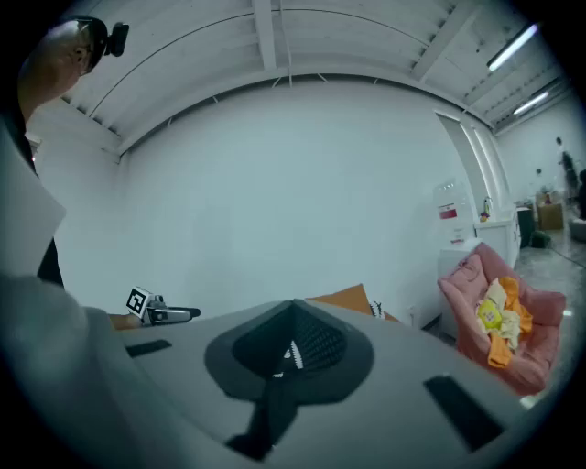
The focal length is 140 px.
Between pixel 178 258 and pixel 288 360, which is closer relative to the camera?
pixel 288 360

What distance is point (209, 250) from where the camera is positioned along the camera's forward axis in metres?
0.869

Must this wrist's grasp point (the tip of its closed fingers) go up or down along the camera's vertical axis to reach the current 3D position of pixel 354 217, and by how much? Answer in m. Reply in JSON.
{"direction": "up", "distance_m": 0.153}

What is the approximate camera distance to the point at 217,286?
2.798ft

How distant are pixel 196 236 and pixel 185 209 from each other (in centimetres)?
24.4

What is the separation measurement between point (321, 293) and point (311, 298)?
0.072 m

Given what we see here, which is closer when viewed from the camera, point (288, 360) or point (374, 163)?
point (288, 360)

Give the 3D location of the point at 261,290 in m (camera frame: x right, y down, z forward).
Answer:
(-0.211, 0.381, 0.851)

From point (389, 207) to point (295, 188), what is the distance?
27.44 inches

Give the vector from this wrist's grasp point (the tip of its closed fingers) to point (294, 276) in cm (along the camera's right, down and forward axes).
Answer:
(1.1, 22.6, 75.1)

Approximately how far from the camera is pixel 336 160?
0.900m

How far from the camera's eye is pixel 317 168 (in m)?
0.896

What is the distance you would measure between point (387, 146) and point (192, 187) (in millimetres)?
1605

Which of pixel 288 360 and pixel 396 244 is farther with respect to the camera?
pixel 396 244

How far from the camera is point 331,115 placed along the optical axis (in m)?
0.921

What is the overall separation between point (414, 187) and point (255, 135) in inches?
52.89

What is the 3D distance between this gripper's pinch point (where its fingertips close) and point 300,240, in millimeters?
766

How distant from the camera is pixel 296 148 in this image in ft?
2.972

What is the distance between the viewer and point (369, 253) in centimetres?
86.7

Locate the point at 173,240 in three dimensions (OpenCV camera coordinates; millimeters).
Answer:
(-936, 62, 878)

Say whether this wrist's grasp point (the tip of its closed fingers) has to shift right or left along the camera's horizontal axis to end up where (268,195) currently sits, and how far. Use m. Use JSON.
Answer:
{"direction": "left", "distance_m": 0.158}

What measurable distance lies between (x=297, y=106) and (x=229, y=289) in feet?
4.985

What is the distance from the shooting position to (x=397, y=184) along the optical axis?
89.3 cm

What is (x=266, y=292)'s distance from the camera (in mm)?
850

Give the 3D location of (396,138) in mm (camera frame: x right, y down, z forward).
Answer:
(902, -828, 915)
